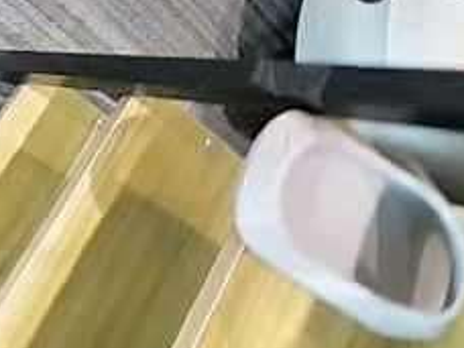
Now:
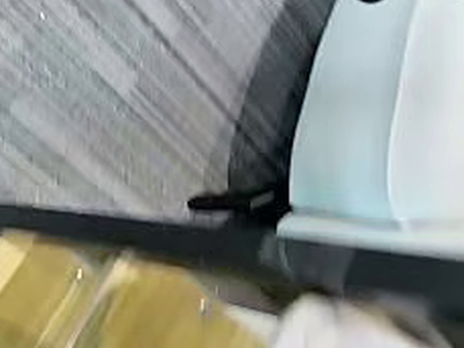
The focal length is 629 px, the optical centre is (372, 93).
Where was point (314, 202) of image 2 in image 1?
hidden
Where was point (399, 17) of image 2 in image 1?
out of view
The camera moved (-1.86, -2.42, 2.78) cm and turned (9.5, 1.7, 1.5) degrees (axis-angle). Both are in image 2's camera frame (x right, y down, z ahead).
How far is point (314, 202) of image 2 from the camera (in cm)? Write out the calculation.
Match in image 1: hidden, so can't triangulate
Depth ≈ 63.6 cm
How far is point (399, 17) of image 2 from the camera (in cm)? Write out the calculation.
Match in image 1: out of view, so can't triangulate
Depth ≈ 63.1 cm
